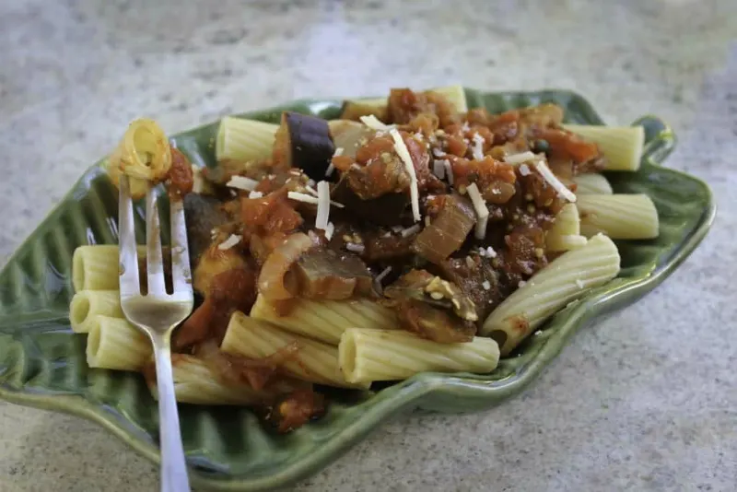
**The tube pasta piece seen at (408, 356) from the shredded cheese seen at (410, 171), distance?**
0.053 m

**Work out how far the cooked vegetable piece seen at (432, 308) is from the chunk of eggplant seen at (303, 145).**
0.070 m

**How far is the sliced onion seen at (282, 266) located from the surface at (127, 244)?**
0.053 m

